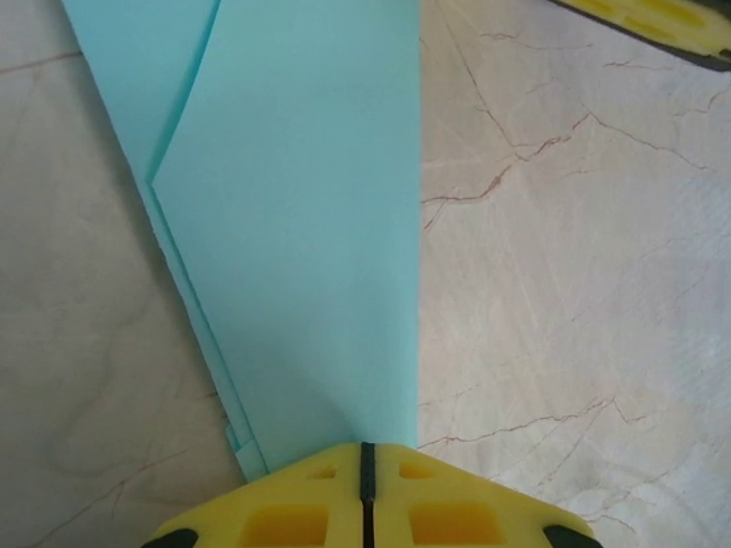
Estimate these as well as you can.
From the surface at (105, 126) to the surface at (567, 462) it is 0.141 m.
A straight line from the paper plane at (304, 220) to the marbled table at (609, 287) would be 0.111 m long.
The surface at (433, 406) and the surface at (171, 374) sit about 0.056 m from each other.
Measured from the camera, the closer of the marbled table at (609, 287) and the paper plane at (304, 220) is the paper plane.
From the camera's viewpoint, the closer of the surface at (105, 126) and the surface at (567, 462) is the surface at (105, 126).
